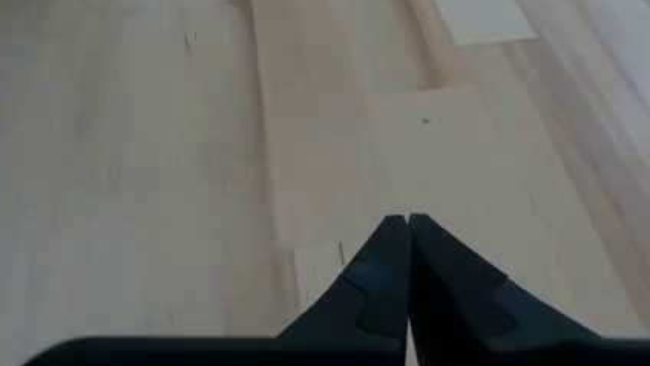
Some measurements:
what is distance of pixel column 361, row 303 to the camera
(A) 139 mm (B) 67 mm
(B) 67 mm
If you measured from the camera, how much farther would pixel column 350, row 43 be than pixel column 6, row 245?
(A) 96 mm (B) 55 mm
(B) 55 mm
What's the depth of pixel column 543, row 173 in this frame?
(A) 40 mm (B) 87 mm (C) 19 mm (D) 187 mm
(D) 187 mm
